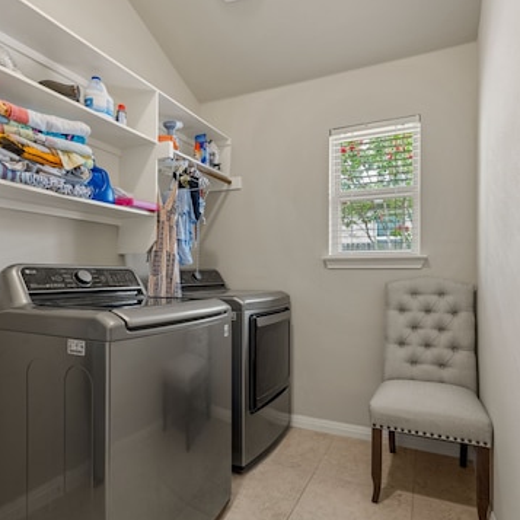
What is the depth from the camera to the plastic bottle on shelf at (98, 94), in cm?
178.9
